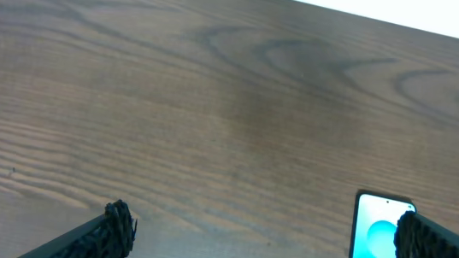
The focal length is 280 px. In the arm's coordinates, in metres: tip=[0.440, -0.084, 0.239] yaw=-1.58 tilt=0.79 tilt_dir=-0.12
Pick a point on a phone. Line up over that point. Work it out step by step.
Phone: at (380, 208)
Going straight down, the gripper lands at: (239, 224)
Gap right in the picture ≈ 0.172 m
Gap up in the picture ≈ 0.022 m
Picture right, in the arm's axes = (cos(yaw), sin(yaw)) = (cos(-1.58), sin(-1.58)) = (-0.009, -1.000)
Picture up, in the arm's axes = (-sin(yaw), cos(yaw)) = (1.000, -0.009)
Move = gap right · picture right + gap up · picture up = 0.172 · (-0.009, -1.000) + 0.022 · (1.000, -0.009) = (0.020, -0.172) m
Goal = tip + move = (0.440, -0.084) + (0.020, -0.172) = (0.460, -0.256) m
Length of the move = √(0.020² + (-0.172)²) = 0.173 m
Lined up before moving (within 0.02 m)? 0.173 ≥ 0.02, so no
